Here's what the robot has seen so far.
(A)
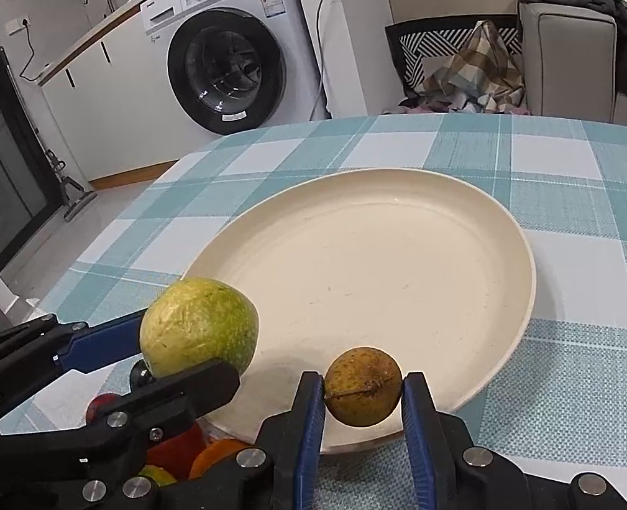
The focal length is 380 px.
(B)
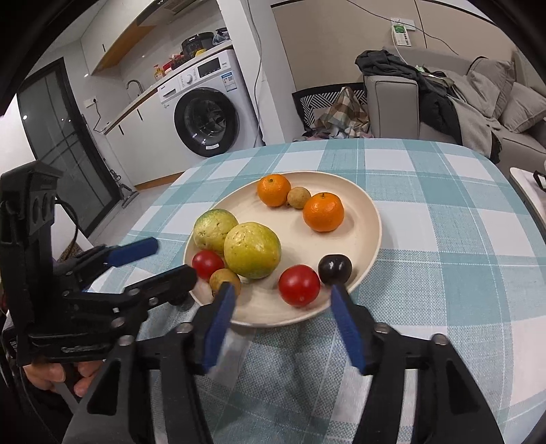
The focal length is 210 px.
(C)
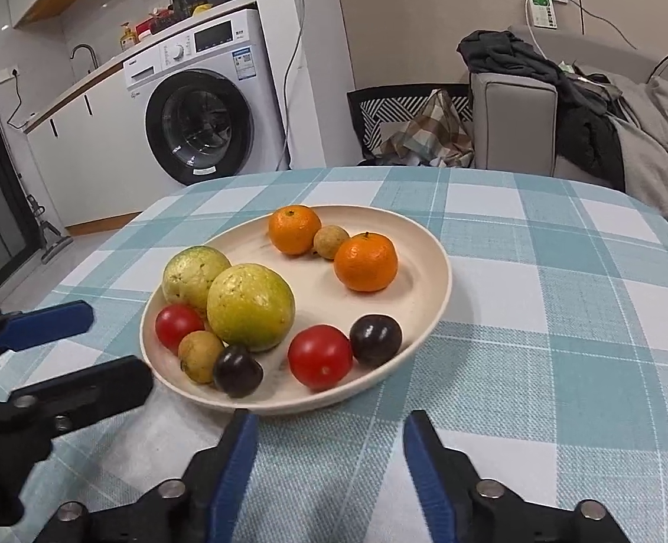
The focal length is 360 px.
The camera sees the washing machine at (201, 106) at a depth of 1372 mm.
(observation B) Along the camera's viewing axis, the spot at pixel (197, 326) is 77 mm out.
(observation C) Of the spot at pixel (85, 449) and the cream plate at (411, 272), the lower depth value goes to the spot at pixel (85, 449).
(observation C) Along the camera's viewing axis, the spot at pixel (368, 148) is 1598 mm out.
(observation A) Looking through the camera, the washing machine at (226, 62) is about 1363 mm away.
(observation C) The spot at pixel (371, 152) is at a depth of 1608 mm.
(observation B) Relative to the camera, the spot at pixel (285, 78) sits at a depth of 1095 mm.
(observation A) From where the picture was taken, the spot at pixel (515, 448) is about 120 mm away.
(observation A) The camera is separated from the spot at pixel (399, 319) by 185 mm.
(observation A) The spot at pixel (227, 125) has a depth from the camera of 1284 mm.
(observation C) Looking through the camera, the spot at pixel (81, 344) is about 248 mm away.
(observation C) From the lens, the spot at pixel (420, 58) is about 1337 mm away.
